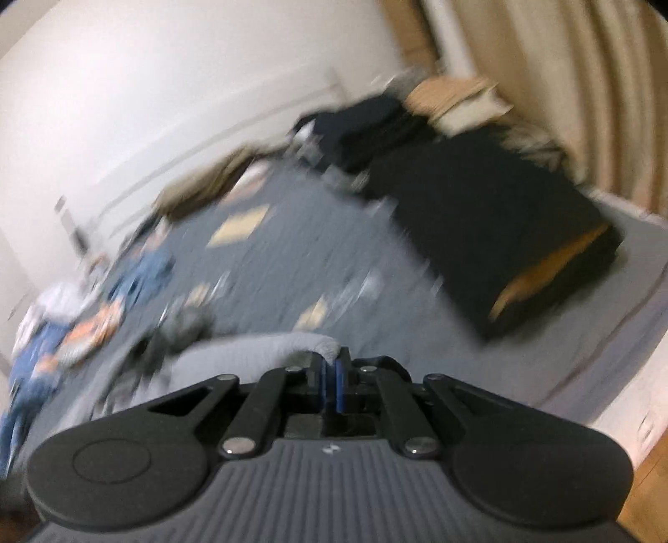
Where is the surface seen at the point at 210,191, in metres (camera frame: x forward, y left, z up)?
(1.477, 0.614, 0.466)

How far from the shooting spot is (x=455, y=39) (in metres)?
1.194

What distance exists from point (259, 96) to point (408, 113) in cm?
134.0

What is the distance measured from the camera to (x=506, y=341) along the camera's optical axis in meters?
0.284

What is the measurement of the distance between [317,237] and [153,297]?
0.497 meters

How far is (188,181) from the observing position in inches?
57.35

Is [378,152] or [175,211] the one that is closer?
[378,152]

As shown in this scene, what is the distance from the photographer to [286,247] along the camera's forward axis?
68.0cm

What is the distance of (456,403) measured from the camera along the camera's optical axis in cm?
7.1

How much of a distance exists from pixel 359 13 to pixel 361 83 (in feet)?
1.730

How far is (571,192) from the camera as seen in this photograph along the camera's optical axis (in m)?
0.265

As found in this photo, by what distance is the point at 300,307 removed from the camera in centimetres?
48.2

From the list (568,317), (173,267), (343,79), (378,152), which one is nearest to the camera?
(568,317)

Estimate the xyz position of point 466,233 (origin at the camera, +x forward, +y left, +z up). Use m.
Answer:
(0.309, -0.147, 0.052)

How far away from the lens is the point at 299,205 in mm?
890

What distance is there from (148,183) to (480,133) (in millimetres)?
1905

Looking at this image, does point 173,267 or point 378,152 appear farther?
point 173,267
